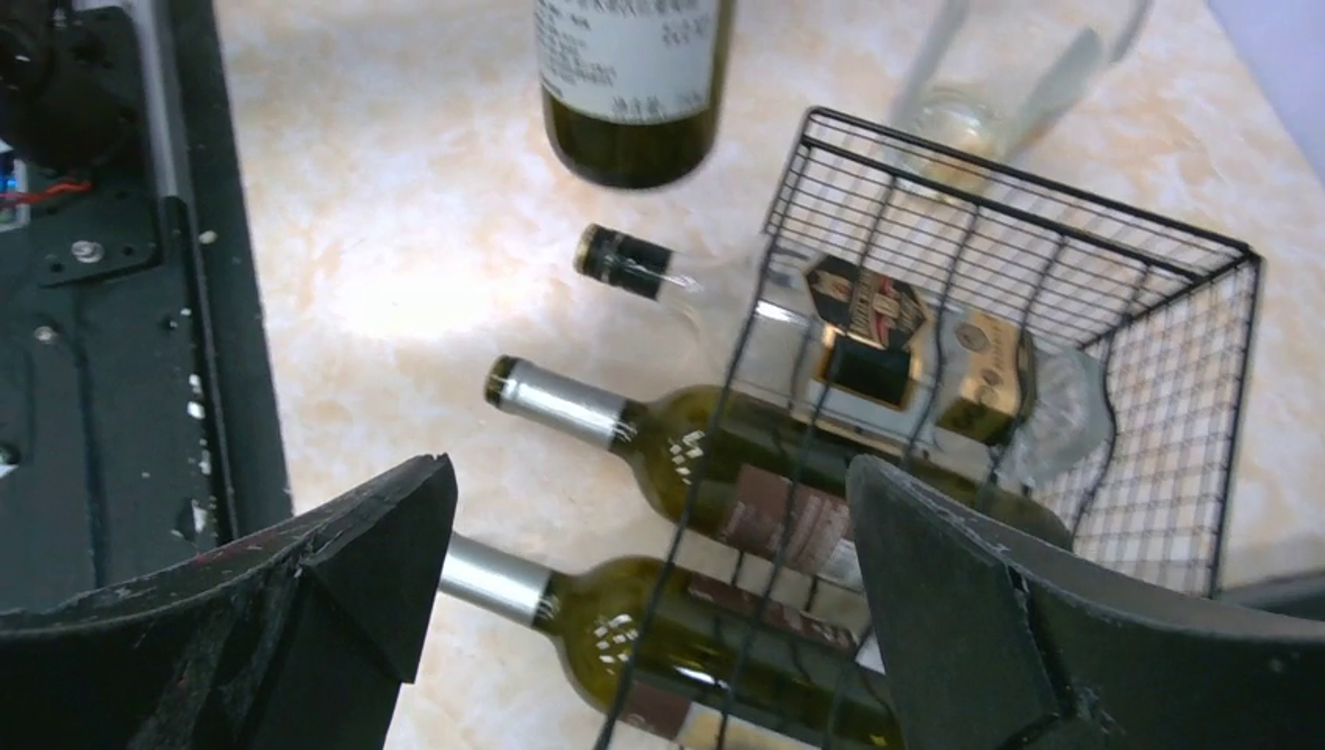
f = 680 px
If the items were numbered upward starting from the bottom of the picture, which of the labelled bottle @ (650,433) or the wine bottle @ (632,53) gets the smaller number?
The labelled bottle
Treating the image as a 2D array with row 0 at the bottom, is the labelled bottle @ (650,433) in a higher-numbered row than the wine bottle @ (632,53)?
No
